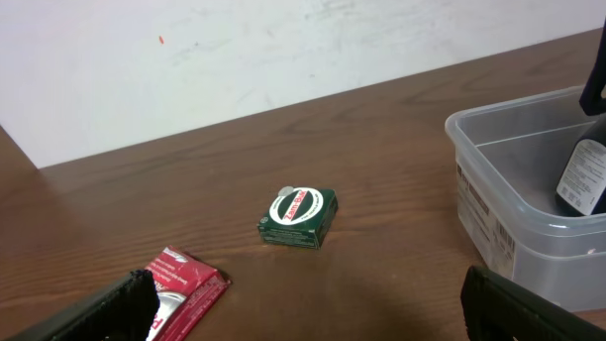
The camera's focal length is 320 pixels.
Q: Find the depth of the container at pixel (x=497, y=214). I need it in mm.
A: roughly 196 mm
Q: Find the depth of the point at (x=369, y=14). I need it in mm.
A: roughly 529 mm
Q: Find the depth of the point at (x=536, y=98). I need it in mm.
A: roughly 254 mm
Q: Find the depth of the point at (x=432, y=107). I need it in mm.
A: roughly 478 mm
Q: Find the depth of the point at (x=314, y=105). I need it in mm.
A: roughly 584 mm
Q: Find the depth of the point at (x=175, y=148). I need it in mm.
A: roughly 580 mm
